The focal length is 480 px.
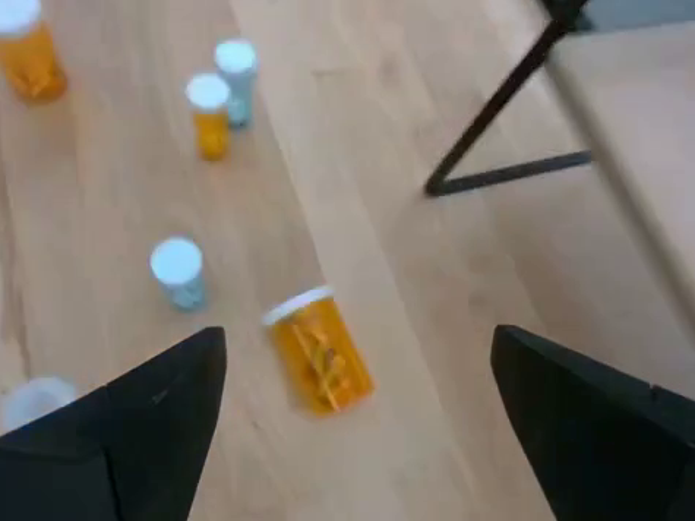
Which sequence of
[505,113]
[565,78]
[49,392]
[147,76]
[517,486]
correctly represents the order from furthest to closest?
1. [505,113]
2. [147,76]
3. [517,486]
4. [565,78]
5. [49,392]

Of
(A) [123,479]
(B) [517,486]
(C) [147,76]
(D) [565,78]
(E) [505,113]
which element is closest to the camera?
(A) [123,479]

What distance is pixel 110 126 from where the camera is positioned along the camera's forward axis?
32.8 centimetres

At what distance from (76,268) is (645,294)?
1.345ft

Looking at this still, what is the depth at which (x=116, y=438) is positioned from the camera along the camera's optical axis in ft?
0.19

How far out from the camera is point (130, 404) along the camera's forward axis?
0.07m

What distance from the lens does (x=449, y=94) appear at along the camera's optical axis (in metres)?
0.41

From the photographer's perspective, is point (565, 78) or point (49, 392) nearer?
point (49, 392)

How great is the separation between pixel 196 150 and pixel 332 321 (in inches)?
6.35

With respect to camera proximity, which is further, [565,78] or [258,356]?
[258,356]

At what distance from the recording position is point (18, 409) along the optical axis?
0.20 m

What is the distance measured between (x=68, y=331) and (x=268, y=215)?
0.15 m

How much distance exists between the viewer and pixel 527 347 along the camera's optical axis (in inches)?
3.72

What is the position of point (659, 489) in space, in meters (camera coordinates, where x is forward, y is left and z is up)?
(0.065, -0.041, -0.030)

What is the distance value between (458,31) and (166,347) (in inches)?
14.70

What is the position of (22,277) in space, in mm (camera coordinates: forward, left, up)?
(277, 201, -10)

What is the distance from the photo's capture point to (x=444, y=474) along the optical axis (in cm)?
29.3

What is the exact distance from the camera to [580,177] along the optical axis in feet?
1.34

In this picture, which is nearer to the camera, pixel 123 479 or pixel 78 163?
pixel 123 479

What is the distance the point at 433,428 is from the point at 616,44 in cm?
23.5

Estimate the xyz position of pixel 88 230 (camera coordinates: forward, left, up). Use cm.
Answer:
(29.7, 17.0, 2.0)

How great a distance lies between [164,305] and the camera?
29.2cm

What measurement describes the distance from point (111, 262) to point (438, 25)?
349 millimetres
